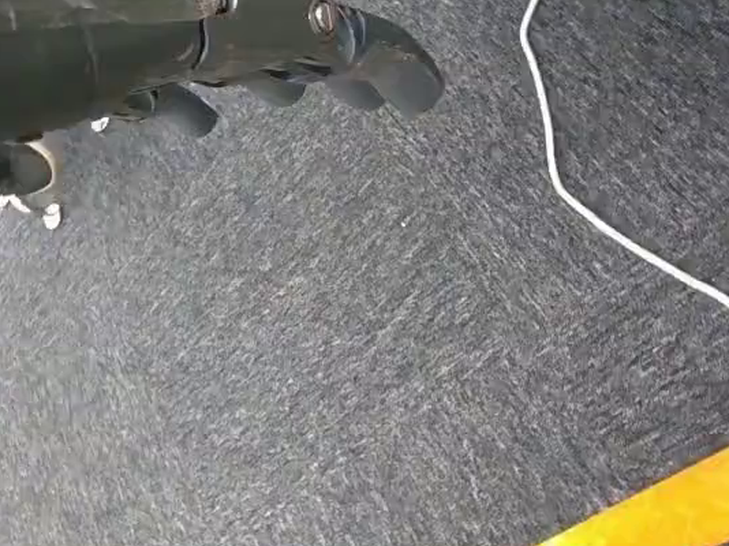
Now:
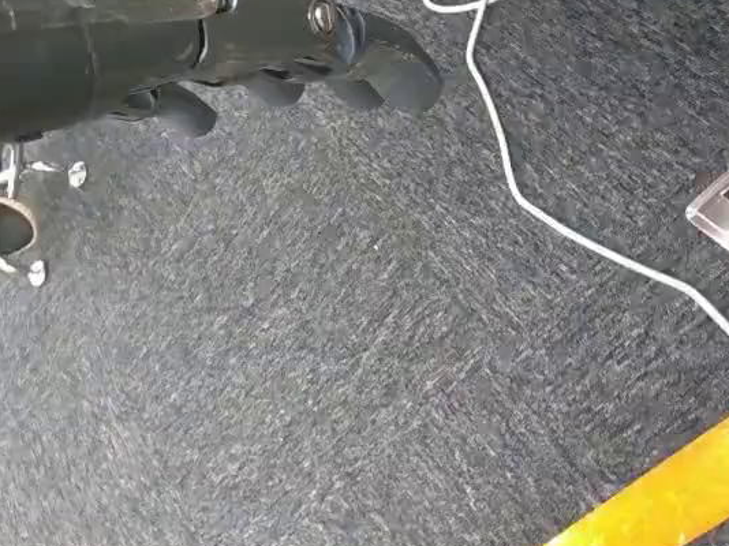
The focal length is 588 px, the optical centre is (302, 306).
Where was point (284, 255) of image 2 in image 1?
[307, 223]
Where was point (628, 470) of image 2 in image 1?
[640, 477]
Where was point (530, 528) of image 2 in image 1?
[532, 524]
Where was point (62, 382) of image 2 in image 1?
[70, 328]
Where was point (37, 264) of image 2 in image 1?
[53, 207]
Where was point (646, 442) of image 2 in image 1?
[662, 452]
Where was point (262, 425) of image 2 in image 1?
[269, 392]
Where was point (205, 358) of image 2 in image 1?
[217, 319]
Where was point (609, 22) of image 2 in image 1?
[680, 8]
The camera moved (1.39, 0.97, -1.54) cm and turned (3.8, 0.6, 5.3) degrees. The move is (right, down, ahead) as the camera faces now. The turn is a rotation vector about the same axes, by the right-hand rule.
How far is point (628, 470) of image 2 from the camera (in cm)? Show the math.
In image 1: (640, 477)
Lens distortion: small
Without the rotation = (640, 477) rotated by (-3.8, -0.6, -5.3) degrees = (655, 486)
Shift in x = 655 - 628 = 27 px
Pixels from centre = 655 - 302 = 353 px
Depth = (focal length * move right - pixels from centre * move ahead) / shift = (588 * 1.39 - 353 * (-1.54)) / 27 = (817.32 - (-543.62)) / 27 = 1360.94 / 27 = 50.4 cm
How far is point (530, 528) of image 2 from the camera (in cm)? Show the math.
In image 1: (532, 524)
Lens distortion: small
Without the rotation = (532, 524) rotated by (-3.8, -0.6, -5.3) degrees = (552, 546)
Shift in x = 552 - 530 = 22 px
Pixels from centre = 552 - 302 = 250 px
Depth = (focal length * move right - pixels from centre * move ahead) / shift = (588 * 1.39 - 250 * (-1.54)) / 22 = (817.32 - (-385)) / 22 = 1202.32 / 22 = 54.7 cm
